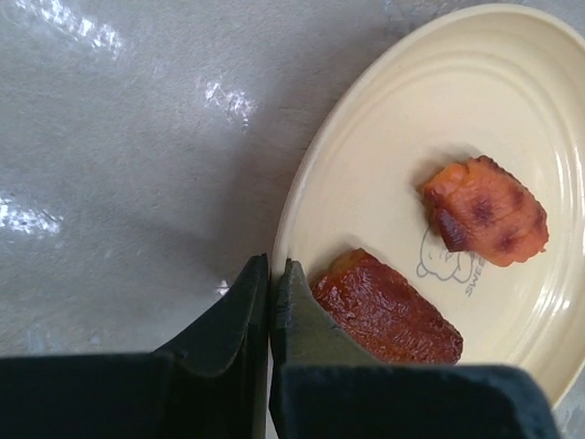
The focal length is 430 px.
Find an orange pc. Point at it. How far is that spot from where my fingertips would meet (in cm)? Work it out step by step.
Where the fingertips would meet: at (275, 266), depth: about 14.8 cm
Orange pc: at (486, 212), depth: about 17.4 cm
Forward = object depth - fingertip depth = 17.4 - 14.8 = 2.6 cm
Right of the fingertips: about 8.4 cm
Down from the fingertips: about -1.8 cm
Straight-line distance = sqrt(forward^2 + right^2 + down^2) = sqrt(2.6^2 + 8.4^2 + (-1.8)^2) = 9.0 cm
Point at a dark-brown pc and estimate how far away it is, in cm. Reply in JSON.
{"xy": [387, 308], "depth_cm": 15.8}
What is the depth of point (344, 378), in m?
0.032
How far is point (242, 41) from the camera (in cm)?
15.9
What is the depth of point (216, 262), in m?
0.171
